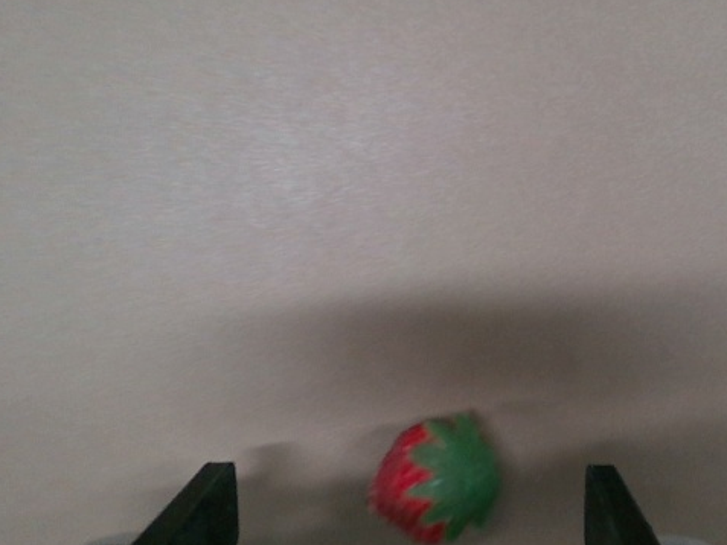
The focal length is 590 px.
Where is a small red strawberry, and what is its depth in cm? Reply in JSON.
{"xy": [436, 480], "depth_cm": 15.1}
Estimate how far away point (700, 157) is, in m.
0.170
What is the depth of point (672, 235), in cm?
17.0
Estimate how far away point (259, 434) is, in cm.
16.5
